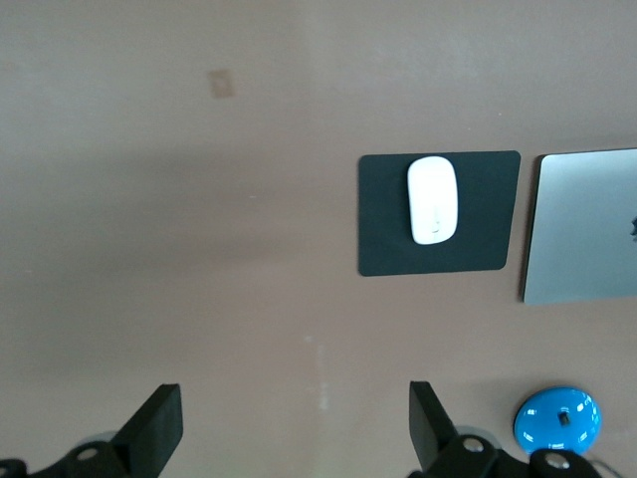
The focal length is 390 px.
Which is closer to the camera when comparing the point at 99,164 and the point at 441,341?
the point at 99,164

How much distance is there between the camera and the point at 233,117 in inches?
17.64

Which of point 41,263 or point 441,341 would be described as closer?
point 41,263

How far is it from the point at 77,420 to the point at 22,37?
0.52 metres

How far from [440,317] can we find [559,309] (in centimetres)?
18.2

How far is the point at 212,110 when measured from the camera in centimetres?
44.4

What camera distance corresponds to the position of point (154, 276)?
1.677 feet

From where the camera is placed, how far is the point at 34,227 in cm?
47.8

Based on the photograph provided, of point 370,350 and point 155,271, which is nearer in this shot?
point 155,271

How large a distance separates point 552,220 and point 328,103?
0.34 meters

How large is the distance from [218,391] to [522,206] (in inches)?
20.08

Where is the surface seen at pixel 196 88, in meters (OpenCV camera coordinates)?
(-0.142, -0.176, 0.435)

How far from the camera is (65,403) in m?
0.57

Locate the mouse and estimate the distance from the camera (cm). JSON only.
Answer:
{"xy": [433, 200], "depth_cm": 48.4}

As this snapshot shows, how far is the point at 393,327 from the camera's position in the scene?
1.850 feet

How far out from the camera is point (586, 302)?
56.9 centimetres

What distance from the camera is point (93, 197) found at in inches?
18.50

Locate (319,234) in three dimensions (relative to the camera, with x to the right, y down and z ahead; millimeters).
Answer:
(-2, -11, 506)
